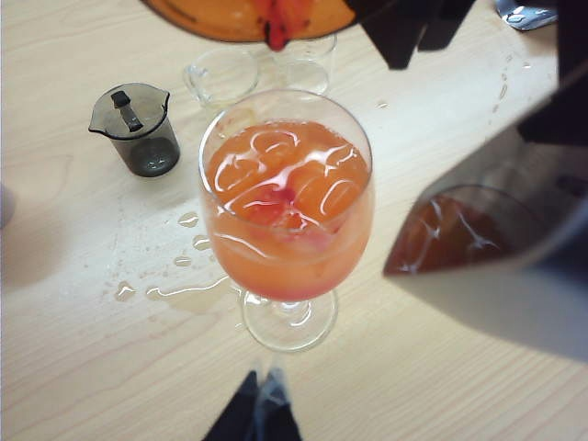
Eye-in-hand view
Starting from the current fingertip position, how should the arm move in the gripper frame to reach the goblet @ (287, 215)?

0.3 centimetres right / 0.1 centimetres up / 8.2 centimetres forward

